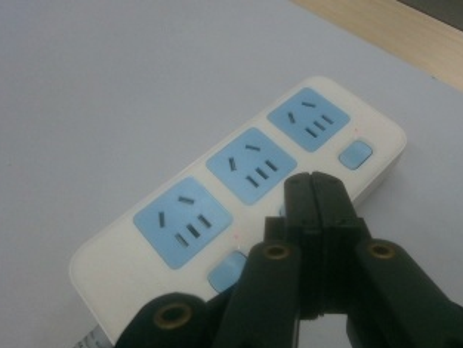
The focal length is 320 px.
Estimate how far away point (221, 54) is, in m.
0.24
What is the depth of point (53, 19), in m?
0.25
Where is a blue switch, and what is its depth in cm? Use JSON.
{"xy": [352, 157], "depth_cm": 16.4}
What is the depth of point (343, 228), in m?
0.08
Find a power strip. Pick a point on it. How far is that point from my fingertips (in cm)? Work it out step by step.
Where the fingertips would meet: pixel (307, 202), depth ≈ 11.2 cm
Power strip: pixel (172, 248), depth ≈ 13.9 cm
Forward = object depth - fingertip depth = 13.9 - 11.2 = 2.7 cm
Right of the fingertips ≈ -5.6 cm
Down from the fingertips ≈ 2.2 cm
Total distance = √(forward² + right² + down²) = √(2.7² + (-5.6)² + 2.2²) = 6.6 cm
